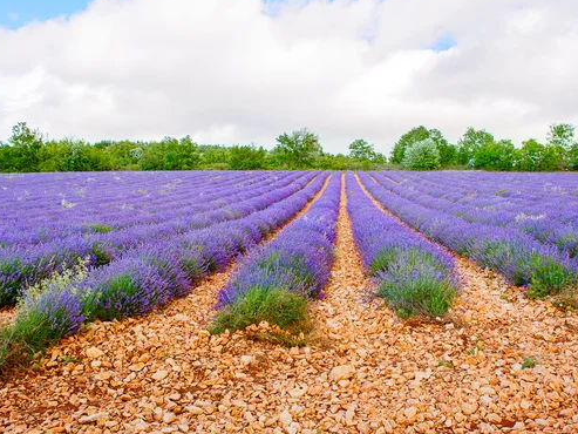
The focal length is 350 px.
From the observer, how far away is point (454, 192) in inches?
547

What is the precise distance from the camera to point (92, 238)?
5019 mm

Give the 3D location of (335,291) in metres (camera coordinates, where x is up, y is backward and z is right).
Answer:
(-0.88, -4.15, 0.56)

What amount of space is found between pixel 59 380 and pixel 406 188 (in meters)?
16.9

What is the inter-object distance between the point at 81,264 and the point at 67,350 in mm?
1561

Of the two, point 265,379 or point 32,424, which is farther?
point 265,379

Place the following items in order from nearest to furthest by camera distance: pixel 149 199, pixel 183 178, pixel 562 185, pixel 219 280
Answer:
pixel 219 280 < pixel 149 199 < pixel 562 185 < pixel 183 178

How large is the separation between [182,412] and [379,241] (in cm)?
374

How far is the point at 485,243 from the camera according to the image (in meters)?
4.81

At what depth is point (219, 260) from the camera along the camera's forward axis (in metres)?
5.15

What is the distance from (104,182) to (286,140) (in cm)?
4193

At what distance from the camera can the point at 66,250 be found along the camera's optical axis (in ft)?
14.3

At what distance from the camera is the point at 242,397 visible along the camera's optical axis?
6.96ft

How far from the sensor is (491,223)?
6.73m

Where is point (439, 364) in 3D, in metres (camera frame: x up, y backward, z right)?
(-1.00, -2.37, 1.02)

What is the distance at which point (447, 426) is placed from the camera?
70.6 inches

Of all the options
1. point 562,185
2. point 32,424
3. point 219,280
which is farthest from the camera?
point 562,185

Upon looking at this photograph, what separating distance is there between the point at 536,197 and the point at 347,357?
11219 mm

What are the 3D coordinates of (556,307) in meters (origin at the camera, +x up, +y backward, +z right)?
(-0.79, -3.00, 2.34)

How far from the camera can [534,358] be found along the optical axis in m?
2.31

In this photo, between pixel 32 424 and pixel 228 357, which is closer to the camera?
pixel 32 424

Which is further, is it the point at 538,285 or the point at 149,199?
the point at 149,199

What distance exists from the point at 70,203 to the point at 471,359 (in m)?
11.2
